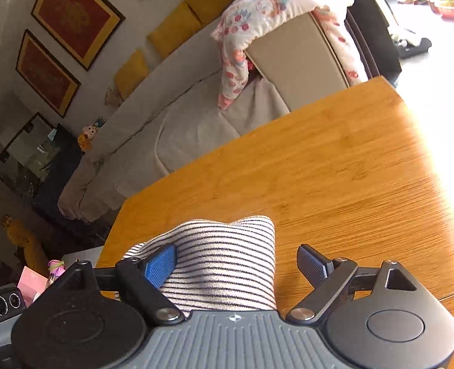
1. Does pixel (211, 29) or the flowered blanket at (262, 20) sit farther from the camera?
Pixel (211, 29) is the farther one.
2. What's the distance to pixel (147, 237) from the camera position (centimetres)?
The depth is 34.4 cm.
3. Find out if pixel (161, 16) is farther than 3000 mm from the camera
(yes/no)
No.
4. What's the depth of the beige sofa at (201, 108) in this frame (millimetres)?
Close to 918 mm.
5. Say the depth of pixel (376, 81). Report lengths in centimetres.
22.7 cm.
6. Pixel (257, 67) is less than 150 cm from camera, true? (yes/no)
Yes.
